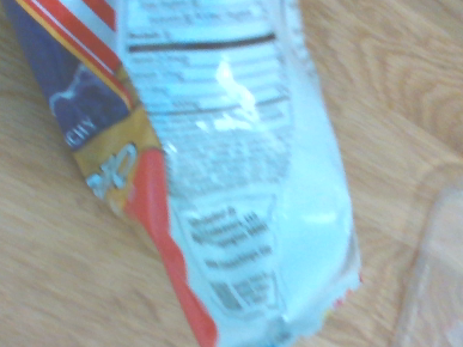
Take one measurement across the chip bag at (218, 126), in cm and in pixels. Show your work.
Real span ≈ 8.2 cm
Edge pixels: (88, 185), (318, 82)
Span in pixels = √((318 − 88)² + (185 − 82)²) = 252 px
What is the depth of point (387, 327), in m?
0.30
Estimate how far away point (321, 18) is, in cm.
30.4
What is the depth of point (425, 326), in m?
0.31
